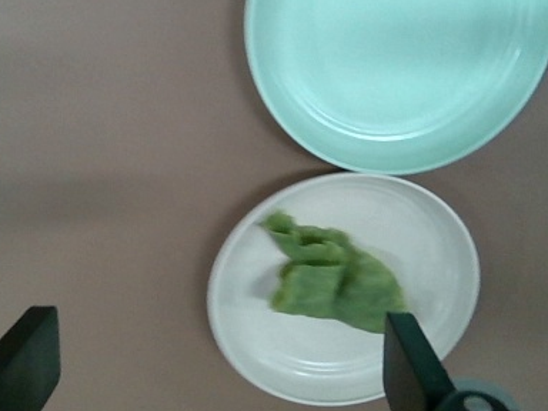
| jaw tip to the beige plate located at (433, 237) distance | 28.0 centimetres |
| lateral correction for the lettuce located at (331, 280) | Right |
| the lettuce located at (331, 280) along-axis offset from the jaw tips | 21.8 centimetres |
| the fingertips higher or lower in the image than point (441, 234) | Lower |
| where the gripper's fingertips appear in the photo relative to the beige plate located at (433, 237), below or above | Below |
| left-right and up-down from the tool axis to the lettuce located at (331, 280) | Right by 6.2 centimetres; down by 6.3 centimetres |
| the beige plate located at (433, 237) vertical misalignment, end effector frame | Down by 3.9 centimetres |
